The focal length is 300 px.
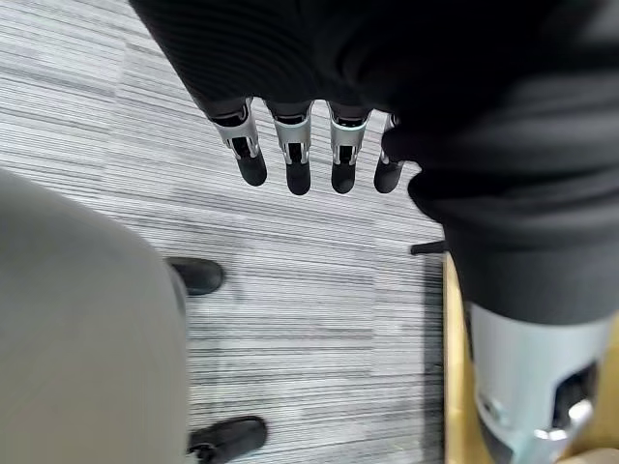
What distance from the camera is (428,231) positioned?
0.716 meters

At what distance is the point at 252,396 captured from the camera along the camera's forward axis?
0.537 meters

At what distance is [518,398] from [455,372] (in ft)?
1.940

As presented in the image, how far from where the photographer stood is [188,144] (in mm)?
541

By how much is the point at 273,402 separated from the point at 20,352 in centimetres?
49.4

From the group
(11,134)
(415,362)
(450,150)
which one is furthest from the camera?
(415,362)

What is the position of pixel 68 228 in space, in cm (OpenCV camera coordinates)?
(-12.6, -1.1, 15.4)

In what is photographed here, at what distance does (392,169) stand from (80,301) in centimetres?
17.5

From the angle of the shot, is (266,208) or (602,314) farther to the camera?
(266,208)

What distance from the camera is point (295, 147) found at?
0.163 m

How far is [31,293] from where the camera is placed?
127mm

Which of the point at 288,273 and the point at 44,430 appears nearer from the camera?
the point at 44,430

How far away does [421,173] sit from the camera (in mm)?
68

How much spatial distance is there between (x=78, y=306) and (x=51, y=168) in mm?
468

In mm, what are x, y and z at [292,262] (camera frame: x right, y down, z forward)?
(-46, 25, 588)

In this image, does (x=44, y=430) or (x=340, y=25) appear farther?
(x=44, y=430)

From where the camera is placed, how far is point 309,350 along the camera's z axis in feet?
1.907

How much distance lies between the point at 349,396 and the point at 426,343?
211 millimetres

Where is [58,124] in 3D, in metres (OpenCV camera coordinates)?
(-0.406, -0.198, 0.477)

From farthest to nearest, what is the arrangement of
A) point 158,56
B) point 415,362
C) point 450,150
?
point 415,362 > point 158,56 > point 450,150

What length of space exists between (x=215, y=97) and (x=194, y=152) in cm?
50.5

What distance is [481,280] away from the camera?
0.063 meters

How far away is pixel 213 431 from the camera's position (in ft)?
1.645
